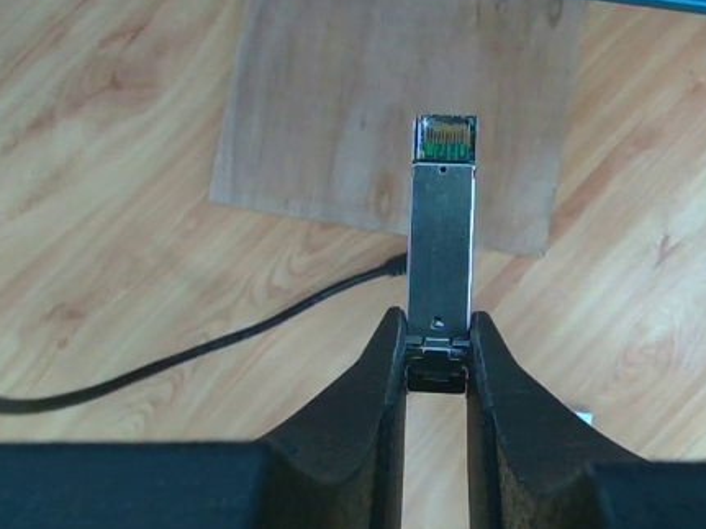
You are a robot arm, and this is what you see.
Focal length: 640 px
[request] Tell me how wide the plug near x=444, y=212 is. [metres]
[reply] 0.013 m.
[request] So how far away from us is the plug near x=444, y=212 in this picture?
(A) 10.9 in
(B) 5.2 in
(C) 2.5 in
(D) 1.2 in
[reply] B
